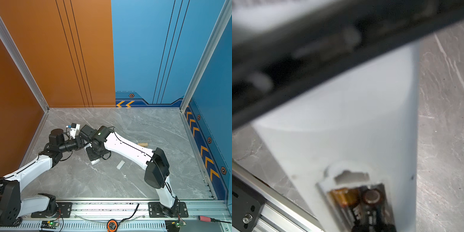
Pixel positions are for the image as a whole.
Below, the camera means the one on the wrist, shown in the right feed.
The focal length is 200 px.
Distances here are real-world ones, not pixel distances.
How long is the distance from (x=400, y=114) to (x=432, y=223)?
0.247m

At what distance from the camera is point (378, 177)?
6.7cm

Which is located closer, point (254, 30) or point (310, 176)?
point (254, 30)

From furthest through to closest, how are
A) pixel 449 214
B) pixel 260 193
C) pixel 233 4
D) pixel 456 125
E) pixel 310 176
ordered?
pixel 260 193 → pixel 449 214 → pixel 456 125 → pixel 310 176 → pixel 233 4

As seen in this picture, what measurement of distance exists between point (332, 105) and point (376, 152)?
20 mm

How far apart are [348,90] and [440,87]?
191mm

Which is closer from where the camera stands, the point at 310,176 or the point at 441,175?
the point at 310,176

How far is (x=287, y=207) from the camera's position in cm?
31.7

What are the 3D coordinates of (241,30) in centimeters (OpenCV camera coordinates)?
(-2.0, -1.6, 4.4)

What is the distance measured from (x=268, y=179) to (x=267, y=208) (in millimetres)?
49

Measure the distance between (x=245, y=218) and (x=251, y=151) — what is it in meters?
0.101

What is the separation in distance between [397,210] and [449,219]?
206 millimetres

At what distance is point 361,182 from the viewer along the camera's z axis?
7.0cm

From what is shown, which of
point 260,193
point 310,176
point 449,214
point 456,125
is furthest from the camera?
point 260,193

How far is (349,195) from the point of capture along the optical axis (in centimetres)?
7.9

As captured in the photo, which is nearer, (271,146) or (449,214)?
(271,146)

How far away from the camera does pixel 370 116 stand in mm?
53

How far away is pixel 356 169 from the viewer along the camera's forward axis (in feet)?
0.213

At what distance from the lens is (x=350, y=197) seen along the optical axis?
8.0 cm

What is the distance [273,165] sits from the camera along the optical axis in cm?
30.8

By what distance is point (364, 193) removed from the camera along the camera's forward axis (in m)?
0.085

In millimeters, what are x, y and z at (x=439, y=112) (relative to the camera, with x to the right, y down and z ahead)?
(104, -4, 214)

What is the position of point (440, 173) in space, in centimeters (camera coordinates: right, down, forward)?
(11.2, 6.5, 22.6)
